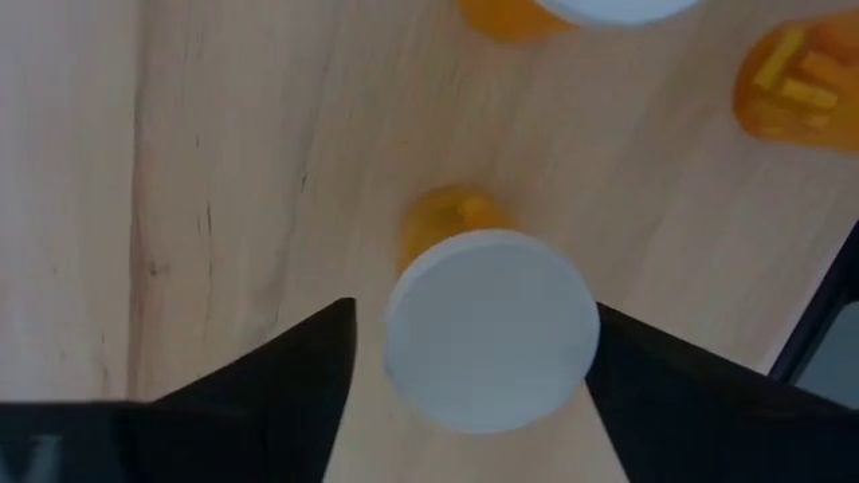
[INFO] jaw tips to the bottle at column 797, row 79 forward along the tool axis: 5 cm
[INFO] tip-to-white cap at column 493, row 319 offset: 0 cm to the right, 1 cm up and 2 cm back
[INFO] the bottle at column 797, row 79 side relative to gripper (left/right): right
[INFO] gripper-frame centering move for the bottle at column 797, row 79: 10 cm to the right and 6 cm up
